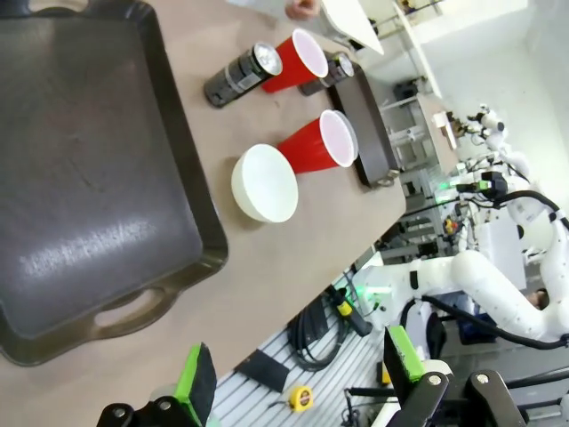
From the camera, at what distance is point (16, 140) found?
230mm

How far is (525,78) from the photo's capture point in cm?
321.5

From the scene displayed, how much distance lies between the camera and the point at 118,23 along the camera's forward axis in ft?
1.100

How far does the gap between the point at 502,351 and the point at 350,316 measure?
359.4cm

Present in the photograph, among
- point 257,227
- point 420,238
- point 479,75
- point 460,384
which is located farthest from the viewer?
point 479,75

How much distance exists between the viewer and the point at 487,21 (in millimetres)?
2643

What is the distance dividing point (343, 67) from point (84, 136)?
52.7 cm

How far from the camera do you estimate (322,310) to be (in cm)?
74.0

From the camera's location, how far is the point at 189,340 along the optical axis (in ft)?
1.129

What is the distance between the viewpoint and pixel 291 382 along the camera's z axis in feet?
2.140

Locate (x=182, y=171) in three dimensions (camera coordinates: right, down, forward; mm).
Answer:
(-117, -61, 383)

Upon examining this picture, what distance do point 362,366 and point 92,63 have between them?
3.195 feet

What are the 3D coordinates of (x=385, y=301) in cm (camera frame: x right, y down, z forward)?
(32.4, 24.2, 91.2)

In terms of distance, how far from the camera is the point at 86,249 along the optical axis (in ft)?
0.912

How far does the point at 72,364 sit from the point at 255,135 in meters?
0.410

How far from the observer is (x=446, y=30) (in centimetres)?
298.1

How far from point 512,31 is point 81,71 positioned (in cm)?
466.7

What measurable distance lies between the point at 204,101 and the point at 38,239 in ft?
0.962

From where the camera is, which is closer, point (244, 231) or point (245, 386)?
point (244, 231)

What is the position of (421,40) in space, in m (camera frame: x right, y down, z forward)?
(1.755, -2.187, 3.225)

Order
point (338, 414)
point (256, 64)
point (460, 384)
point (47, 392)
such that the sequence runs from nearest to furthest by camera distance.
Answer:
point (460, 384) → point (47, 392) → point (256, 64) → point (338, 414)

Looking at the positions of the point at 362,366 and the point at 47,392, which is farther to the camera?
the point at 362,366

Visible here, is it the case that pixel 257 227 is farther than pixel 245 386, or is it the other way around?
pixel 245 386
